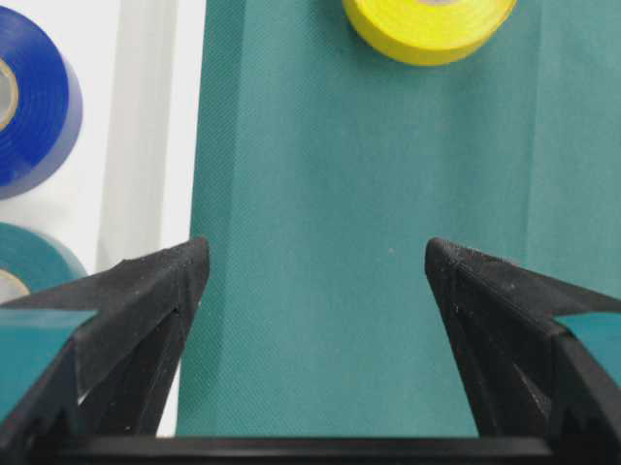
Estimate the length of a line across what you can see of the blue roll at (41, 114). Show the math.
Physical size ≈ 5.8 cm
Endpoints: (41, 29), (41, 181)
Size in pixels = 181 − 29 = 152 px
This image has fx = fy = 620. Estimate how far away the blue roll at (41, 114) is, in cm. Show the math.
Depth = focal length × physical size ÷ size in pixels = 620 × 5.8 ÷ 152 = 23.7 cm
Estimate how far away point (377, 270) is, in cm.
25.3
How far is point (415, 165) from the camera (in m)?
0.258
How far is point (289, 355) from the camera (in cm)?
24.6
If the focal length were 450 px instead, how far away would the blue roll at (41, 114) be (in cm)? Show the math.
Depth = focal length × physical size ÷ size in pixels = 450 × 5.8 ÷ 152 = 17.2 cm
